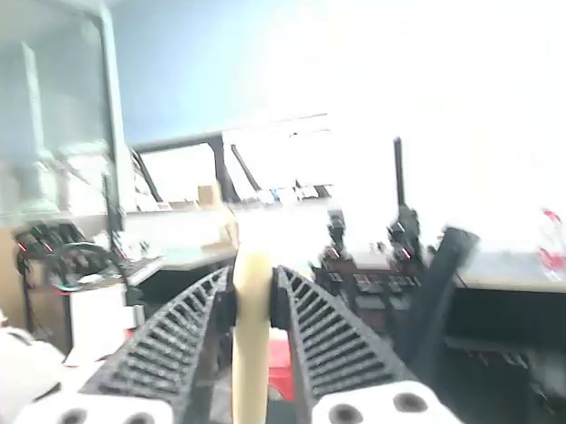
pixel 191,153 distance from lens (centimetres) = 269.4
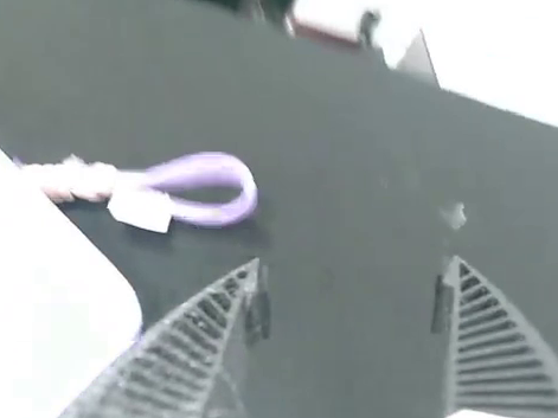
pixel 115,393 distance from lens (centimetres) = 8.9
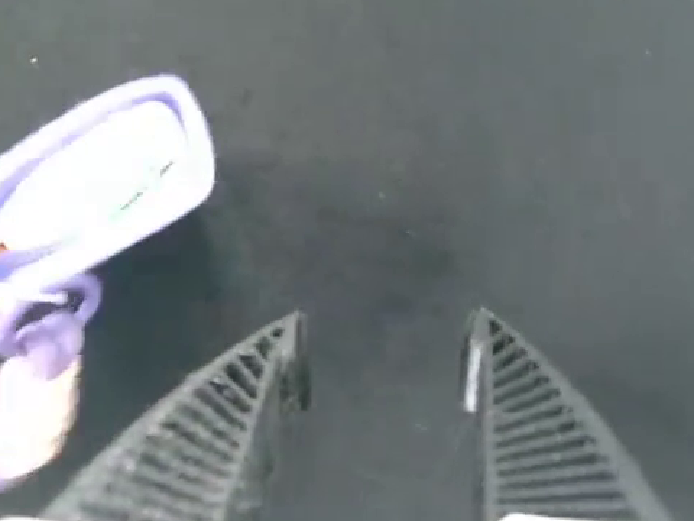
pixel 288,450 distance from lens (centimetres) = 29.7
